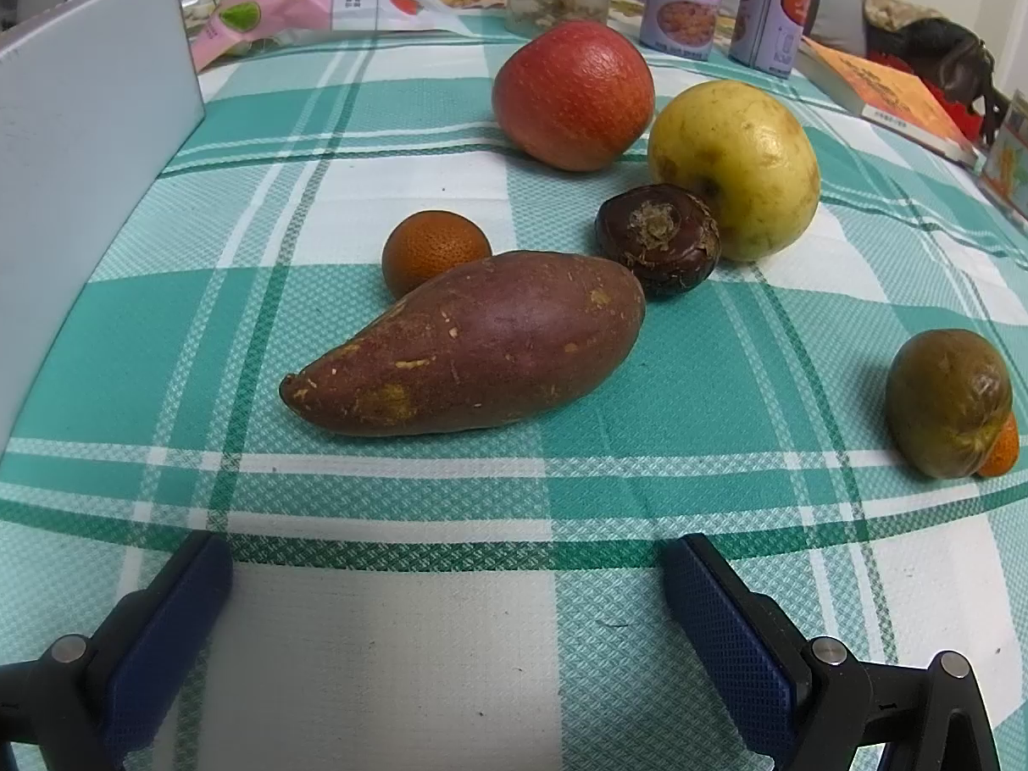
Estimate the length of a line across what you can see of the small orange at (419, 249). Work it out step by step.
Actual size: about 2.8 cm
Edges: (382, 267), (474, 224)
Size in the image = sqrt((474 - 382)^2 + (267 - 224)^2) = 102 px
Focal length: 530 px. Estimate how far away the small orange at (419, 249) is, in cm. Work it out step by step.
Distance = focal length * actual size / size in the image = 530 * 2.8 / 102 = 14.5 cm
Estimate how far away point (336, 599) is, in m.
0.106
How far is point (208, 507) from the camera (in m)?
0.119
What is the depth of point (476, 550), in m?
0.113
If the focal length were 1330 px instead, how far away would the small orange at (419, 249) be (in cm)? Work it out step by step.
Distance = focal length * actual size / size in the image = 1330 * 2.8 / 102 = 36.5 cm
